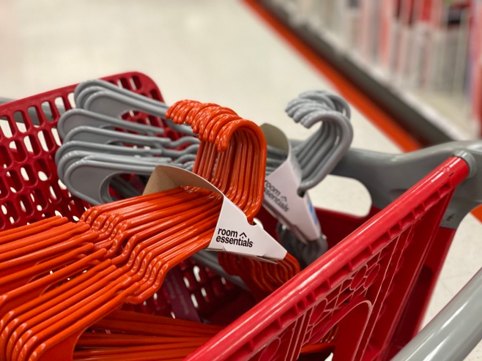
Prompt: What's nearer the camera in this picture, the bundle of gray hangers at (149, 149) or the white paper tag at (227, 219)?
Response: The white paper tag.

